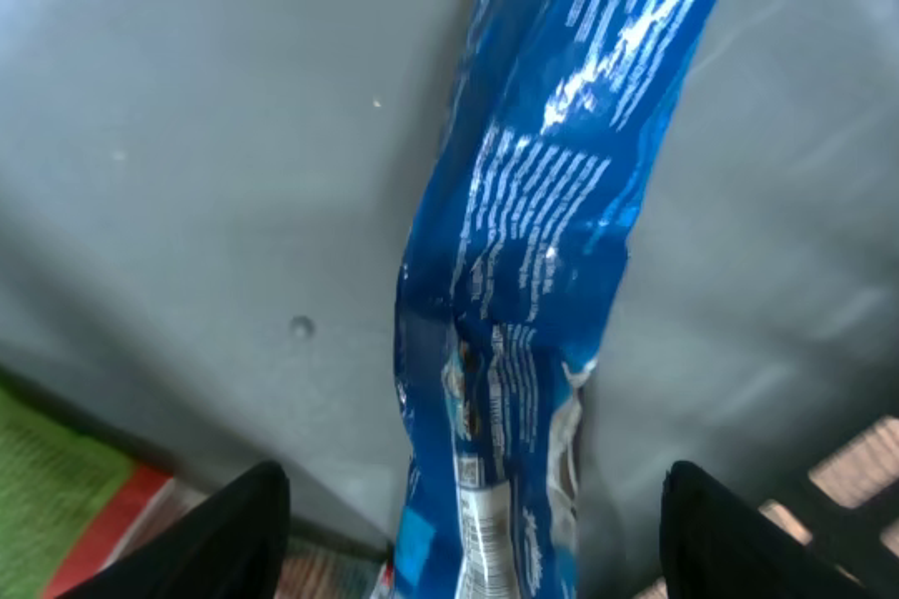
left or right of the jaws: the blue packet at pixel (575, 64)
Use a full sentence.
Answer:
Relative to the end effector, the blue packet at pixel (575, 64) falls on the right.
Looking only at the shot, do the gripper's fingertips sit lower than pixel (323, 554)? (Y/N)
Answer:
N.
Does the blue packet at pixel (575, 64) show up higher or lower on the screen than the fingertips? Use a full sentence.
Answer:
In the picture, the blue packet at pixel (575, 64) appears higher than the fingertips.
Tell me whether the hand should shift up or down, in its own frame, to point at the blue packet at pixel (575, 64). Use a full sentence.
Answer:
For pointing at the blue packet at pixel (575, 64), the required vertical shift in the tool frame is up.
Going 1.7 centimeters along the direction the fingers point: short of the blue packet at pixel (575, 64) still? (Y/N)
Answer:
Y
